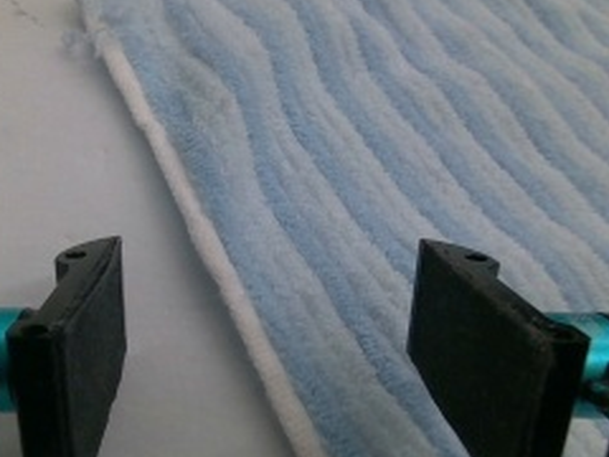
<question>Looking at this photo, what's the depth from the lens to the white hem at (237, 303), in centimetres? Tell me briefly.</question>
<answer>The depth of the white hem at (237, 303) is 12 centimetres.</answer>
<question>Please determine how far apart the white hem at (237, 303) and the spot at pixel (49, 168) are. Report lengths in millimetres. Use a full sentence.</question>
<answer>A string stretched from the white hem at (237, 303) to the spot at pixel (49, 168) would measure 55 millimetres.</answer>
